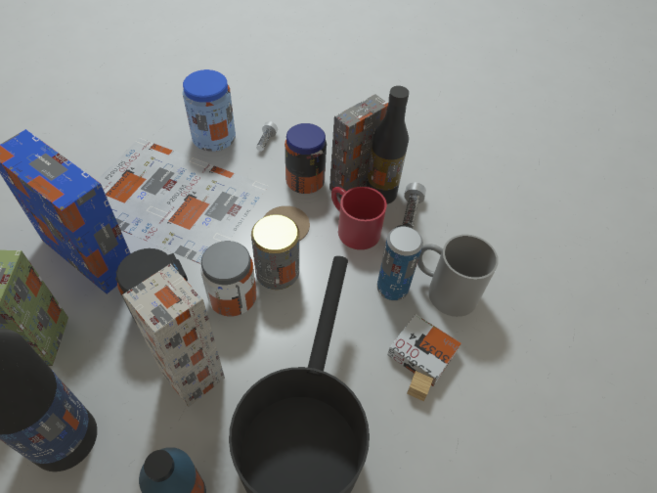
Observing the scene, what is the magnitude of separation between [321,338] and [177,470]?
23.8 centimetres

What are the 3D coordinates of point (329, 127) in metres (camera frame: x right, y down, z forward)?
(0.003, -0.248, 1.122)

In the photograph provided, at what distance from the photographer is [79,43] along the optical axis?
4.147 ft

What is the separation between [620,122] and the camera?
1170 mm

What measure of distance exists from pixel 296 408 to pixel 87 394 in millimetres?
301

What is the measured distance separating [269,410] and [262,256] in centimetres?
22.3

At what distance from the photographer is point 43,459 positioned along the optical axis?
2.136 feet

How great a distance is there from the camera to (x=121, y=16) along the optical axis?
1.34m

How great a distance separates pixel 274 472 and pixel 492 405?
324 millimetres

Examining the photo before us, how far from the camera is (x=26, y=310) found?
27.77 inches

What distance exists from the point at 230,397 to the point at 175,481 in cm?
19.1

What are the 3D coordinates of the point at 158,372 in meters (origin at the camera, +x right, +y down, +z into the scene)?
(-0.250, 0.185, 0.785)

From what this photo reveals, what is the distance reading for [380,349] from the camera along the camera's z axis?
824mm

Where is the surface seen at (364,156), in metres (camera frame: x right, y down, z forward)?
(0.063, -0.159, 0.955)

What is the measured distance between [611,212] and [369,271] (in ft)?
1.58

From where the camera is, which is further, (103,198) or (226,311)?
(226,311)

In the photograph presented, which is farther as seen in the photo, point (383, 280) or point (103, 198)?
point (383, 280)

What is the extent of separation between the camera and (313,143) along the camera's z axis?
36.37 inches

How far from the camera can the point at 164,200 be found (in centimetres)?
98.4

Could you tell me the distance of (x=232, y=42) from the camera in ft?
4.24
